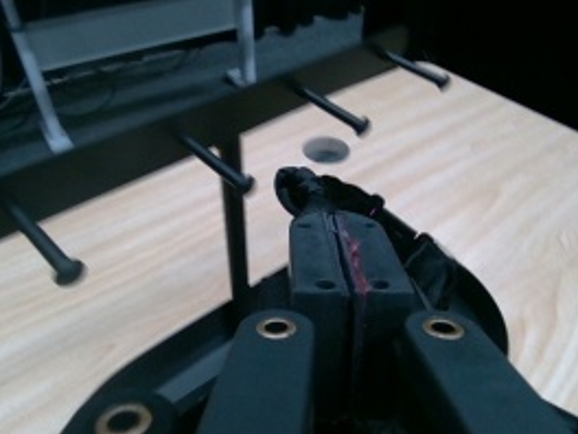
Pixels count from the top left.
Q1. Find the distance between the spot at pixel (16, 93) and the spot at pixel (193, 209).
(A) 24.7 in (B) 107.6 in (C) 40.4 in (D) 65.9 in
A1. D

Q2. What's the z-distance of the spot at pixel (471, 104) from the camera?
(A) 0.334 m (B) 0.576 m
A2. B

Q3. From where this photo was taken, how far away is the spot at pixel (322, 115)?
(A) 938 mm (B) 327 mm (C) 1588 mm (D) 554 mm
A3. D

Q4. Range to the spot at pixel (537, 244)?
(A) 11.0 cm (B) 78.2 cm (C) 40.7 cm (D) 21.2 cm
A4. C

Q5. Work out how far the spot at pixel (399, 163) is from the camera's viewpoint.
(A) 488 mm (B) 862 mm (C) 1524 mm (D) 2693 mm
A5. A

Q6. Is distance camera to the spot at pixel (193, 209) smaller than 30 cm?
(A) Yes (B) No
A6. B

